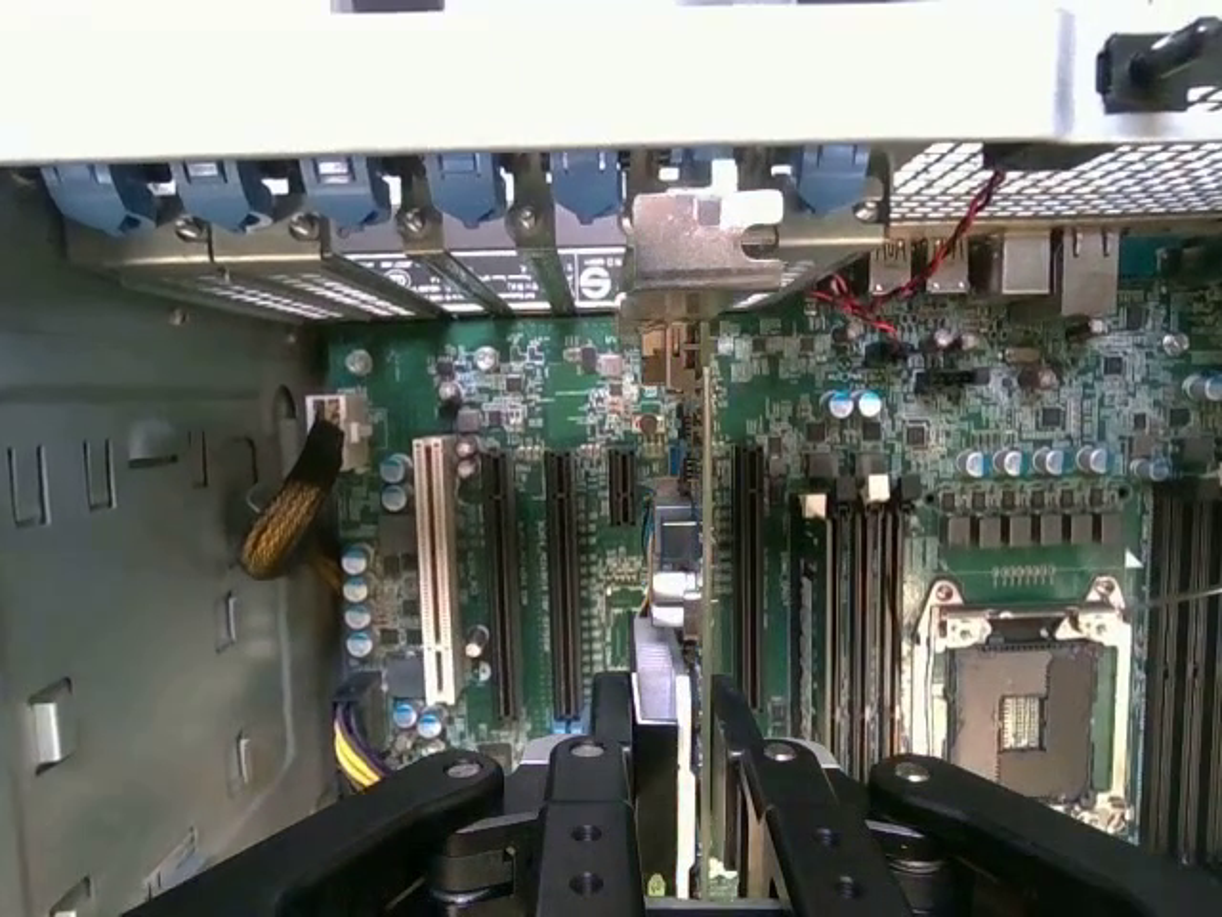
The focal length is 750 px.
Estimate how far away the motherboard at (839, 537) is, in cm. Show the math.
Actual size ≈ 27.5 cm
Opposite edges: (342, 537), (1156, 537)
Size in the image = 1156 - 342 = 814 px
Depth = focal length × actual size / size in the image = 750 × 27.5 / 814 = 25.3 cm
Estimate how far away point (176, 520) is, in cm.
17.2
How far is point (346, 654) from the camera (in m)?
0.253
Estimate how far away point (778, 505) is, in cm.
25.0
